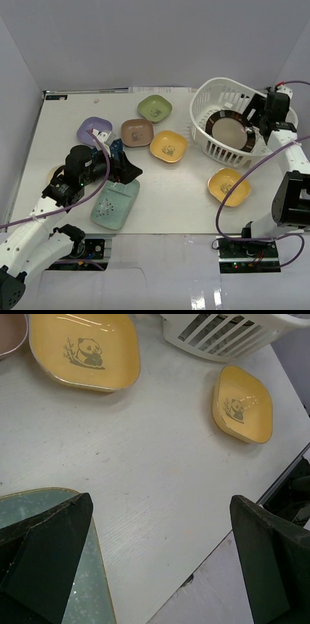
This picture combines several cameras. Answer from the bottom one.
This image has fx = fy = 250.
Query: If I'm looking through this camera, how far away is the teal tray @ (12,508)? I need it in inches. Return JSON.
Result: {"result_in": 10.7}
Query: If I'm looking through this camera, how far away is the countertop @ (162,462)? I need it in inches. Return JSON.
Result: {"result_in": 15.4}
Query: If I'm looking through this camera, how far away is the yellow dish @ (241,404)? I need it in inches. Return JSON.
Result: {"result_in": 20.2}
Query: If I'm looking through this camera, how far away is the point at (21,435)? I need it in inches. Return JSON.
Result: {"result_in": 12.1}
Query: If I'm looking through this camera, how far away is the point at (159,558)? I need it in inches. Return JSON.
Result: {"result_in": 14.0}
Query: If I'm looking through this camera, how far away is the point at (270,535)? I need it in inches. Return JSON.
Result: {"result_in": 3.4}
